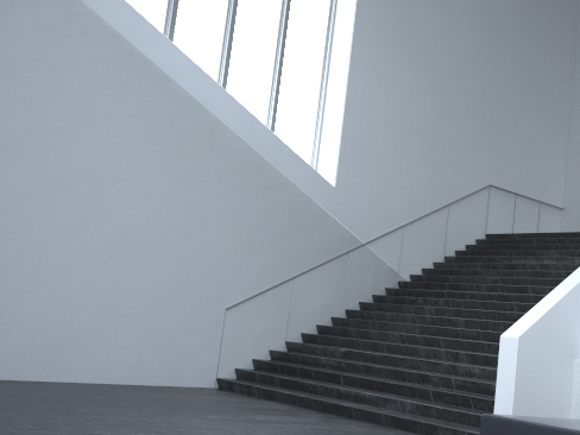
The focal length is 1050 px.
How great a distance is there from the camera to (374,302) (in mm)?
20307

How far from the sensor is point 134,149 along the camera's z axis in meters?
16.1

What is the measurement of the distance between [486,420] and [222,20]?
1102cm

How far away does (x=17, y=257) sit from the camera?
14760 millimetres

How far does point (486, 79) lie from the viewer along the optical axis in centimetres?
2315

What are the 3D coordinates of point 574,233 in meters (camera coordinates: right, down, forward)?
(5.72, 0.33, 20.85)

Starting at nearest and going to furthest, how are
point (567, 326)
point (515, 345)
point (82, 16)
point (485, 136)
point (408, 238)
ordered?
point (515, 345)
point (567, 326)
point (82, 16)
point (408, 238)
point (485, 136)

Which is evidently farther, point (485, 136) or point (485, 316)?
point (485, 136)

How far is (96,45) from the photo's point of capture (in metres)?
15.6

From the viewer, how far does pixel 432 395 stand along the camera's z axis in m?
13.8

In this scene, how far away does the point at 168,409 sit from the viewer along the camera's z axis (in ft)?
41.9

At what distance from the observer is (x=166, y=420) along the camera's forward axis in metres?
11.5

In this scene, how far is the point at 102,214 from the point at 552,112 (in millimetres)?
13442

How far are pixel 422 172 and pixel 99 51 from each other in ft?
26.8

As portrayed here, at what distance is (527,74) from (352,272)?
25.3 feet

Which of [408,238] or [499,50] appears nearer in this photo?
[408,238]

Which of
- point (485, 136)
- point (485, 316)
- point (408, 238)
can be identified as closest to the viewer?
point (485, 316)

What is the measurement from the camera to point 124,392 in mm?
14582

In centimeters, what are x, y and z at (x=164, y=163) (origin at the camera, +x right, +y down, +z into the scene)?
(-193, -85, 1655)

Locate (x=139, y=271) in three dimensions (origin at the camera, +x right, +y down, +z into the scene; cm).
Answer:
(-225, 80, 1626)

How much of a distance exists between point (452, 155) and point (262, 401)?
8.60 m

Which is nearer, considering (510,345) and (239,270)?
(510,345)

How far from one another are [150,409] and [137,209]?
4388 mm
